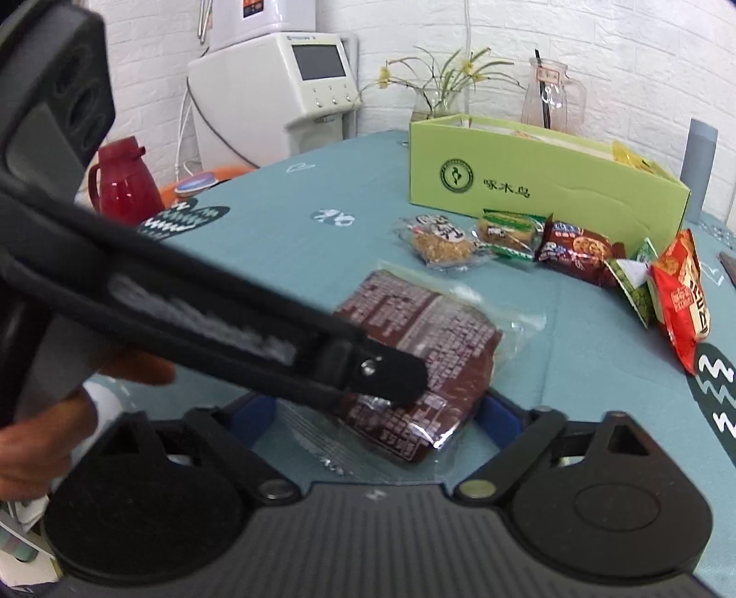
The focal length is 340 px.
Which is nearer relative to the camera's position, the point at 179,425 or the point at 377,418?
the point at 179,425

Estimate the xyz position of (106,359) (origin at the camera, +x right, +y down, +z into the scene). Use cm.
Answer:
(-9.1, 1.8, 8.6)

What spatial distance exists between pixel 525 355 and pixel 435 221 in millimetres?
127

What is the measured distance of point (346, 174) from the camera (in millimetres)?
464

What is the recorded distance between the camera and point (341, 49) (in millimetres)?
695

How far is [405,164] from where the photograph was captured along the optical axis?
1.661ft

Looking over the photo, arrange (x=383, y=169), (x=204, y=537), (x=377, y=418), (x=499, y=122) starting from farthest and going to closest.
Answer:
(x=383, y=169) → (x=499, y=122) → (x=377, y=418) → (x=204, y=537)

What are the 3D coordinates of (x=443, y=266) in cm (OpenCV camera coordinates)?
(4.6, -2.8, 24.7)

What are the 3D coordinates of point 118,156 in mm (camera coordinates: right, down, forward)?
(-442, -251, 411)

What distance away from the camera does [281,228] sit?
32.4 centimetres

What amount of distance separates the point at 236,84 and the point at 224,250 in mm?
657

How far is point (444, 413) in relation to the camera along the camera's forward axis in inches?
4.36

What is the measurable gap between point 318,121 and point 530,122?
0.492m

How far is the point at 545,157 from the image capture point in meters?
0.259

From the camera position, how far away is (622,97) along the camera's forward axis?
18.70 inches

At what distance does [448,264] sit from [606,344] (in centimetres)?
12.6

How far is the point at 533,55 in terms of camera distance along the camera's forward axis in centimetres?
53.1

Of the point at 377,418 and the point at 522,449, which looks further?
the point at 377,418

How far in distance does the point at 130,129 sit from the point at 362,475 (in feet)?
3.597

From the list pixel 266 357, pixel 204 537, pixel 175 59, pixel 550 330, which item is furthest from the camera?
pixel 175 59

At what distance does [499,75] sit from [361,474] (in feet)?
2.593

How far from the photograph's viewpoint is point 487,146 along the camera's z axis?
28.3 centimetres

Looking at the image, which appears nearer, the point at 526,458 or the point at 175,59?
the point at 526,458
